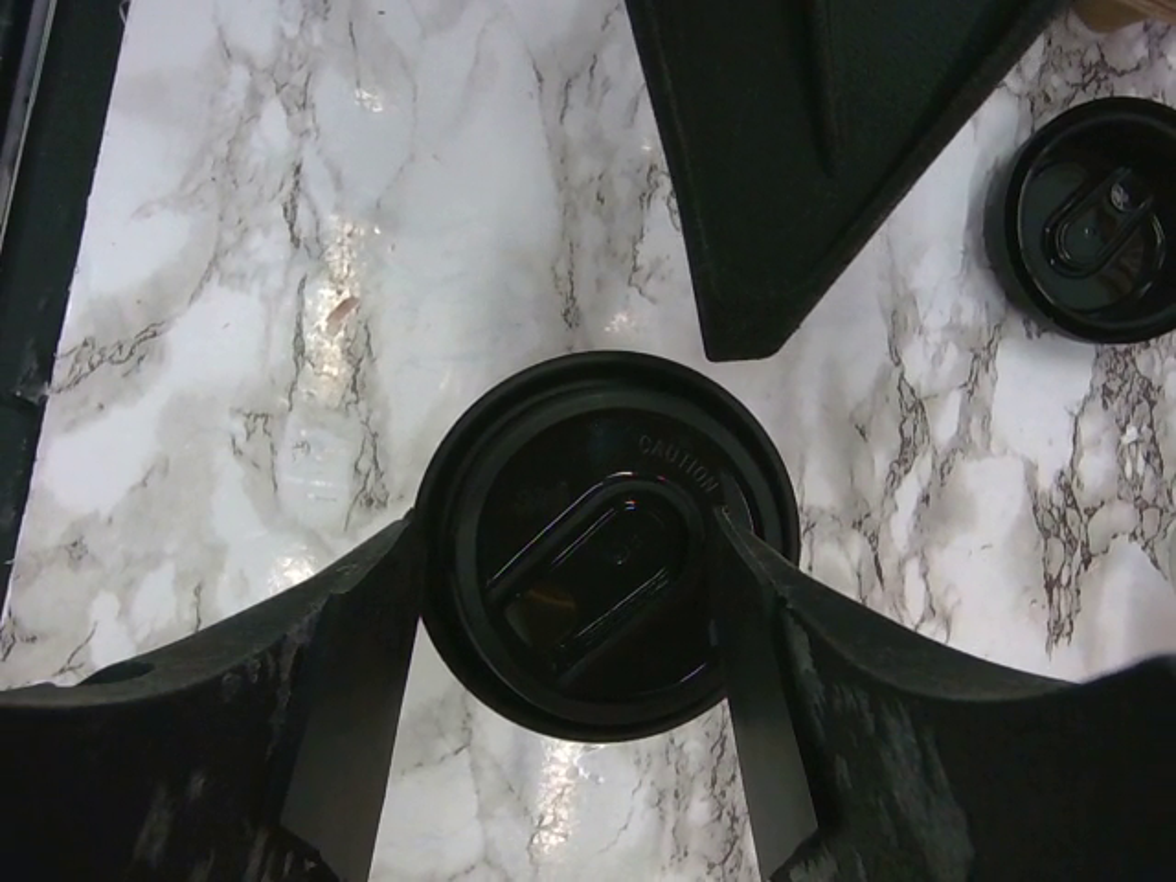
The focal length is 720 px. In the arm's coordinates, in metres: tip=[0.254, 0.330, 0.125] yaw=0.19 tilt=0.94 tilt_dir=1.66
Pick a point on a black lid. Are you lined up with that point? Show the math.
Black lid: pixel (570, 491)
Going straight down, the gripper lands at: (563, 540)
Error right in the picture ≈ 0.002 m
Error up in the picture ≈ 0.010 m
Picture right, in the arm's axes = (cos(yaw), sin(yaw)) = (cos(0.19), sin(0.19)) = (0.982, 0.189)
Picture up, in the arm's axes = (-sin(yaw), cos(yaw)) = (-0.189, 0.982)
Move = error right × picture right + error up × picture up = 0.002 × (0.982, 0.189) + 0.010 × (-0.189, 0.982) = (0.000, 0.010) m
Goal = tip + move = (0.254, 0.330) + (0.000, 0.010) = (0.254, 0.340) m
Distance to move = √(0.000² + 0.010²) = 0.010 m
Lined up (within 0.02 m)? 0.010 < 0.02, so yes
